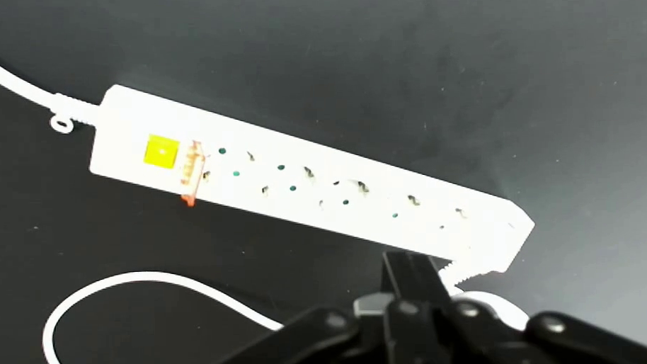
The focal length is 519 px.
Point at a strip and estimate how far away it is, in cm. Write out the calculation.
Pixel: (324, 179)
Opposite edges: (95, 127), (517, 252)
Size in pixels = √((517 − 95)² + (252 − 127)²) = 440 px
True size ≈ 32.1 cm
Distance from the camera = focal length × true size / size in pixels = 519 × 32.1 / 440 = 37.9 cm
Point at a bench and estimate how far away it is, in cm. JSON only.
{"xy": [354, 57], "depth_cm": 35.7}
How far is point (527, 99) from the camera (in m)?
0.395
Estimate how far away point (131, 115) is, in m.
0.319
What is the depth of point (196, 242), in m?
0.409
